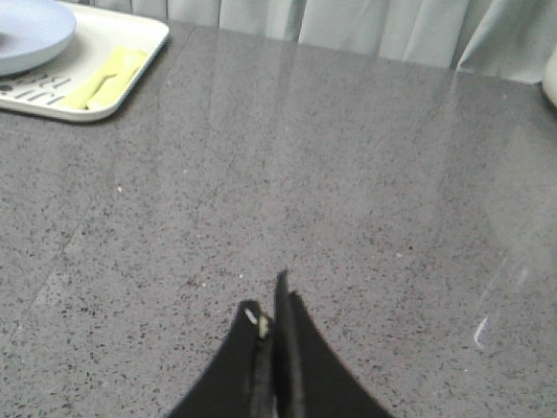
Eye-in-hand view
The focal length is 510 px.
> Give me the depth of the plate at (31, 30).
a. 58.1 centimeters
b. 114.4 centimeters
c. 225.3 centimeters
a
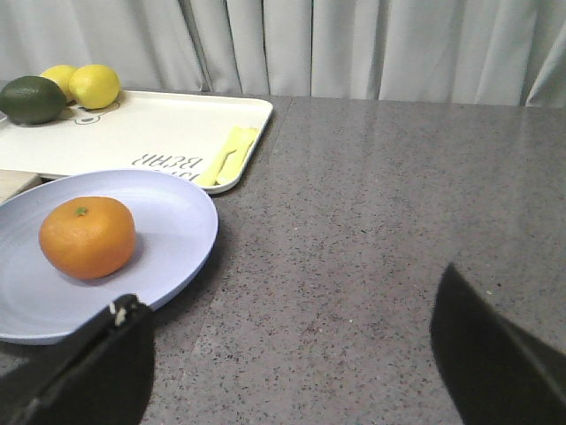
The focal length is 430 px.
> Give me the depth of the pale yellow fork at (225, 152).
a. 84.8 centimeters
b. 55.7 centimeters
b
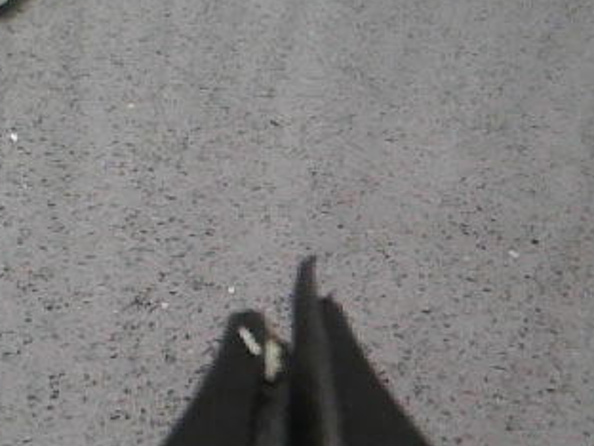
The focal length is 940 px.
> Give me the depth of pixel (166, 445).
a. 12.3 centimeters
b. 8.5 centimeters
b
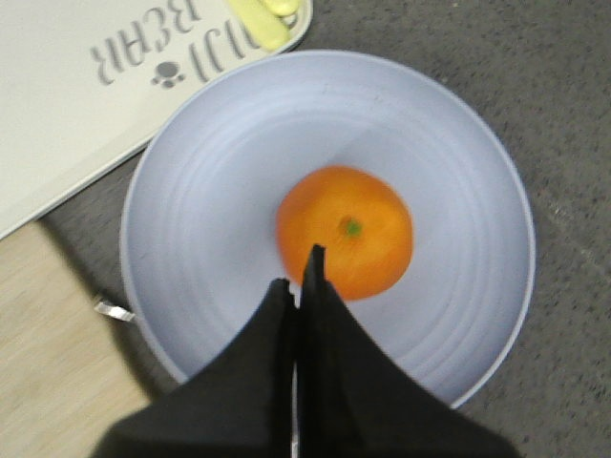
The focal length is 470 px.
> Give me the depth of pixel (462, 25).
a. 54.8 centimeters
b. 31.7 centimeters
b
